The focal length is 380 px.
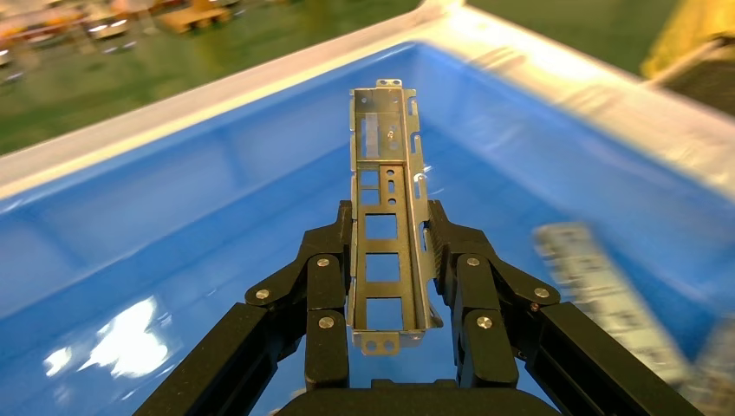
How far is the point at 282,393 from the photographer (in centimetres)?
19.6

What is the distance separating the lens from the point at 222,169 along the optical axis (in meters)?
0.254

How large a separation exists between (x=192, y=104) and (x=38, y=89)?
2.390 metres

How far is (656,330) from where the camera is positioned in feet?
0.700

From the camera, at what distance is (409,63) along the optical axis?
0.313 m

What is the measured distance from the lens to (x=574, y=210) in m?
0.279

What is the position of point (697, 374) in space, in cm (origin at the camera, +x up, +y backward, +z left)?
(-9.0, -20.8, -18.3)

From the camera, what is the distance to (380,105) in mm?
196

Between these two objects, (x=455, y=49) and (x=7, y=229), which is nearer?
(x=7, y=229)

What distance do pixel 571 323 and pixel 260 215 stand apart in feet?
0.707

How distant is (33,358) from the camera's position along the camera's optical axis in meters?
0.204

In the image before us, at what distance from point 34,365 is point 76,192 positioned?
96 millimetres

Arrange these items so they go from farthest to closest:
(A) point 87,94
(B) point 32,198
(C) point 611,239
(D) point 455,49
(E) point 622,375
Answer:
(A) point 87,94 > (D) point 455,49 > (C) point 611,239 > (B) point 32,198 > (E) point 622,375

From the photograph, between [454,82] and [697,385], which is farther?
[454,82]

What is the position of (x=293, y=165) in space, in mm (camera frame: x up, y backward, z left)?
(36, -293, 58)

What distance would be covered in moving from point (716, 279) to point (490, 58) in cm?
31.4

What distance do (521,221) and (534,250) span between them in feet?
0.084

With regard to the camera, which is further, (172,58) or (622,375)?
(172,58)

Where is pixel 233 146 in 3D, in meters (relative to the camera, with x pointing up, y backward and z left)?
(0.044, -0.249, 0.089)

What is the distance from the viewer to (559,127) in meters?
0.259

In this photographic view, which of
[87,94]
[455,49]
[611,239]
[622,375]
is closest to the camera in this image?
[622,375]

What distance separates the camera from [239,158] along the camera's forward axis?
0.257 meters

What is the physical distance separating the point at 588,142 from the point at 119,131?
35.3cm
